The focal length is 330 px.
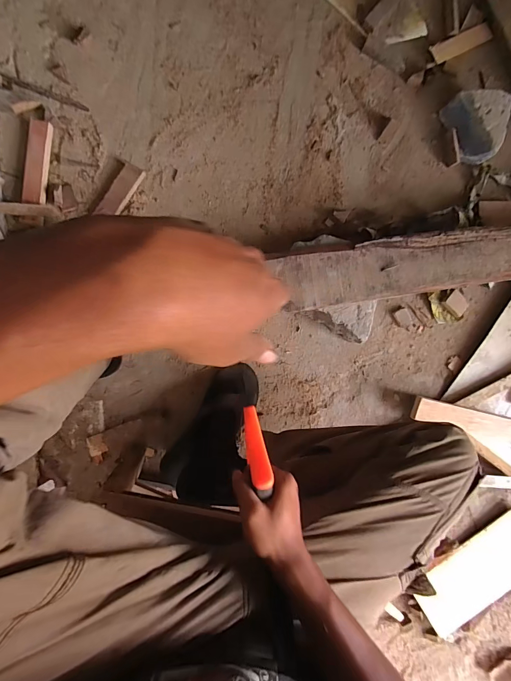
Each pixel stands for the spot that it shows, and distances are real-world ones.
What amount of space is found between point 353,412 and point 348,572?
372 millimetres

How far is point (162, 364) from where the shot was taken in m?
0.693

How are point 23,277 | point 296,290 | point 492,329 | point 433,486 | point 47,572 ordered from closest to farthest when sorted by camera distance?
point 23,277
point 47,572
point 433,486
point 296,290
point 492,329

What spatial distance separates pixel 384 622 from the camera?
0.830 m

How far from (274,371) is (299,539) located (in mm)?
394

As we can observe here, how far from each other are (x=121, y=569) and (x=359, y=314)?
0.579 metres

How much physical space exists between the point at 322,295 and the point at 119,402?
46.3cm

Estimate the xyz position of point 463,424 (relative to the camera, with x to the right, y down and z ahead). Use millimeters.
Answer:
(472, 191, 756)

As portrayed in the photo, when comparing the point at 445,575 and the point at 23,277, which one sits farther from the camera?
the point at 445,575

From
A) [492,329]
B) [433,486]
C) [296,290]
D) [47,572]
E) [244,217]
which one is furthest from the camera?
[492,329]

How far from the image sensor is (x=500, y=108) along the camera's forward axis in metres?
0.707

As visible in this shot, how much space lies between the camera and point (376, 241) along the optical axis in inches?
25.86

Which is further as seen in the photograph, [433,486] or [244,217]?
[244,217]

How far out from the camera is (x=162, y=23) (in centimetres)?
67.6

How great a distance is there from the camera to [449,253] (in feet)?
2.248

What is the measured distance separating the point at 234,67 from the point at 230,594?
914mm

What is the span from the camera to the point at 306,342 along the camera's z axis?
73.7cm

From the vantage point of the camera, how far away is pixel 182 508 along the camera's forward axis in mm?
500

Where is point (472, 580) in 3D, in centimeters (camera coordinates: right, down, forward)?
(53.6, 59.4, 82.3)

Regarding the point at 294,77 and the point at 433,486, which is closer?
the point at 433,486

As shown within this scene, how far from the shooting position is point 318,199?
73.3cm

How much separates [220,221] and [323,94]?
0.364 m

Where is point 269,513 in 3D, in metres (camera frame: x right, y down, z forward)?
(0.014, 0.183, 0.353)
